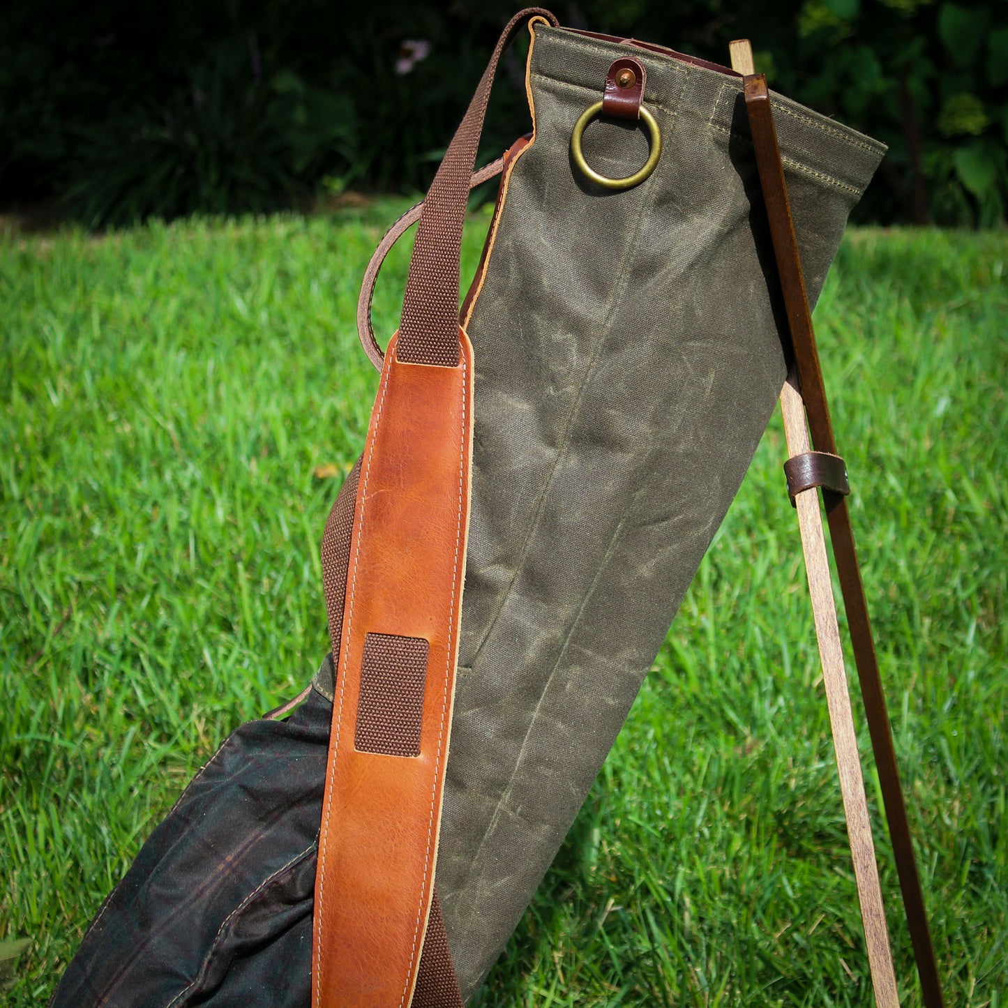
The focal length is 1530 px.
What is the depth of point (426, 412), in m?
1.009
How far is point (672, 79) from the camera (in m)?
0.965
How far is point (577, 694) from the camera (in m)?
1.041
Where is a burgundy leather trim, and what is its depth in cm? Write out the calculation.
Location: (624, 88)
Edge pixels: (618, 118), (630, 56)
Size in the image = √((630 − 618)² + (118 − 56)²) = 63 px
Actual size ≈ 3.9 cm
Distance = focal length × actual size ÷ size in the image = 1530 × 3.9 ÷ 63 = 94.7 cm
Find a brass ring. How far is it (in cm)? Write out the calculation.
Location: (603, 178)
Edge pixels: (570, 141), (657, 158)
Size in the image = √((657 − 570)² + (158 − 141)²) = 89 px
Actual size ≈ 5.6 cm
Distance = focal length × actual size ÷ size in the image = 1530 × 5.6 ÷ 89 = 96.3 cm
